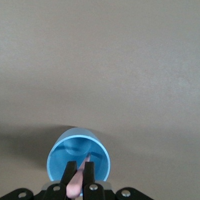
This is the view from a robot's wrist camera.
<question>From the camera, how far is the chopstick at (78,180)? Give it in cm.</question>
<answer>13.1 cm.</answer>
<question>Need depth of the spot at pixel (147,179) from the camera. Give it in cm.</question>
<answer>36.5 cm.</answer>
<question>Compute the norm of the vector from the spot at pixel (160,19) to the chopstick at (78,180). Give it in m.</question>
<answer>0.315 m.</answer>
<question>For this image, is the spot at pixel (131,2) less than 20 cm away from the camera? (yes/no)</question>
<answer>No.</answer>
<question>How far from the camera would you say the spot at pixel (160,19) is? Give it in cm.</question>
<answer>34.5 cm.</answer>
